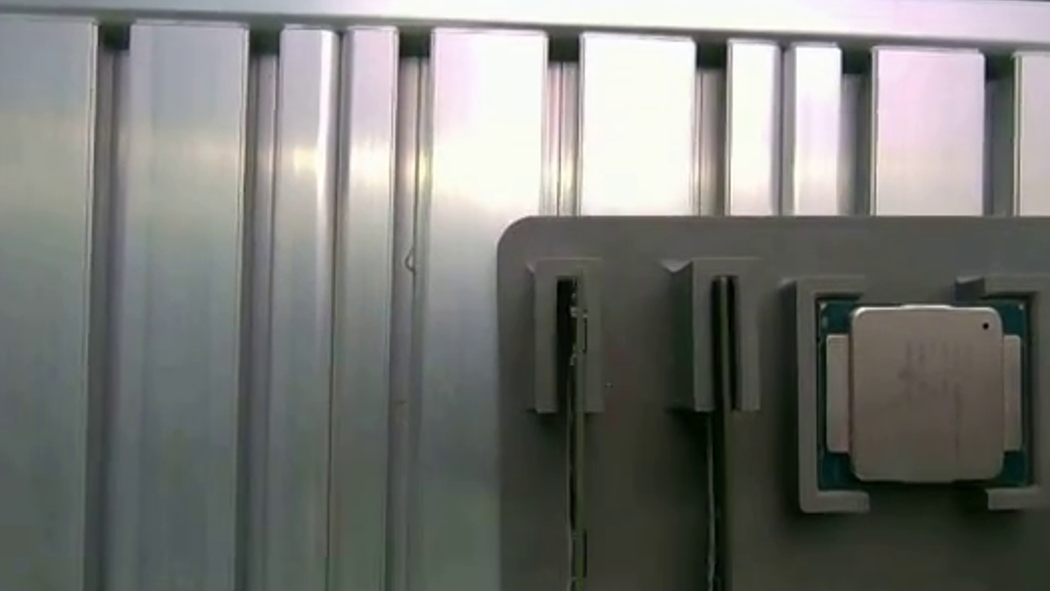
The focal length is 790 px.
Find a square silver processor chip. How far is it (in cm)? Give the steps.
Pixel: (929, 404)
Edge pixels: (927, 306), (927, 482)
Size in the image = 482 − 306 = 176 px
True size ≈ 4.3 cm
Distance from the camera = focal length × true size / size in the image = 790 × 4.3 / 176 = 19.3 cm
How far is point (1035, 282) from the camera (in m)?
0.194
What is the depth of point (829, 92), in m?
0.212
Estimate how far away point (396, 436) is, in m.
0.208
